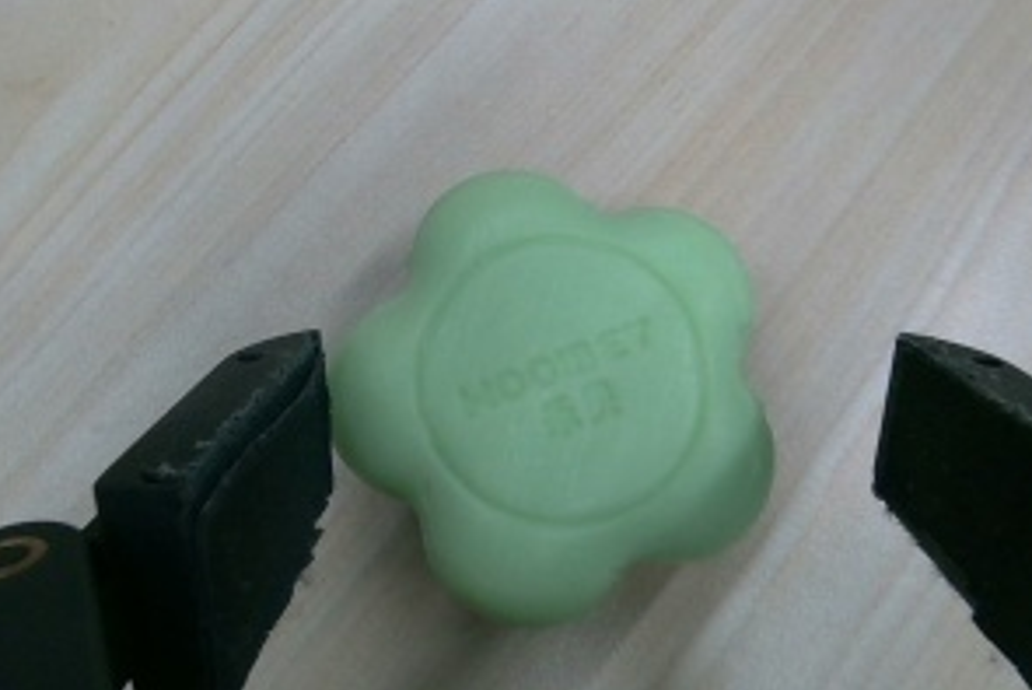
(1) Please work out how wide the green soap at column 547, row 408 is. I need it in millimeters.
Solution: 59
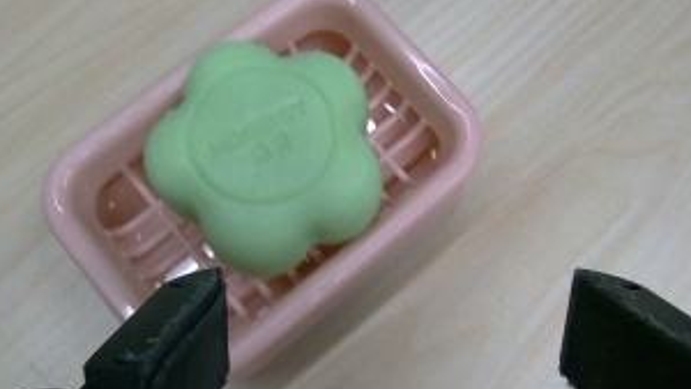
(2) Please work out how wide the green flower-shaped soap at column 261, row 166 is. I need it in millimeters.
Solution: 62
